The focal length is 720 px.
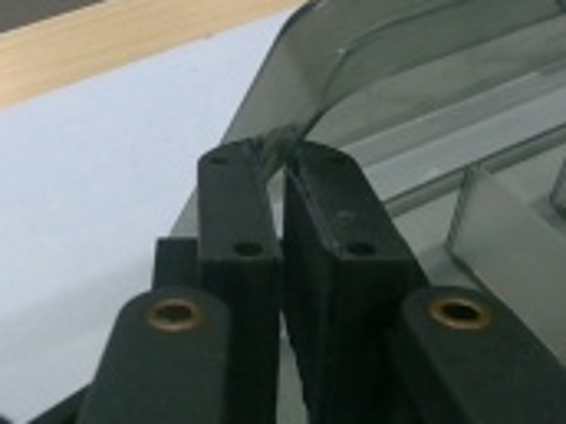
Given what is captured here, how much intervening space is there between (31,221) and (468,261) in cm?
15.6

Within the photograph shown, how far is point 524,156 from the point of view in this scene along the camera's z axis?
242 millimetres

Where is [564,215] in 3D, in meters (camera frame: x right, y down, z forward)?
(0.098, 0.001, 0.262)

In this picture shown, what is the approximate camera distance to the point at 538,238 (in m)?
0.212

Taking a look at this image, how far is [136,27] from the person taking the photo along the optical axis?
1.302 feet

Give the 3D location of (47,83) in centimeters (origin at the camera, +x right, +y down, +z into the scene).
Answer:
(-12.3, -6.7, 35.9)

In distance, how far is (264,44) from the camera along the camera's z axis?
0.350 metres

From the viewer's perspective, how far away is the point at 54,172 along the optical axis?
0.281 metres

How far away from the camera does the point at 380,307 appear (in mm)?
79

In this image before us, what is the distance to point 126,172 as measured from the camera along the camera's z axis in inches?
11.12

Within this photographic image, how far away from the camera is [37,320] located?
0.764 feet

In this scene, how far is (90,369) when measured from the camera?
222 mm

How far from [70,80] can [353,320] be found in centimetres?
31.6

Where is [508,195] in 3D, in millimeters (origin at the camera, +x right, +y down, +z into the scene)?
(66, -5, 219)
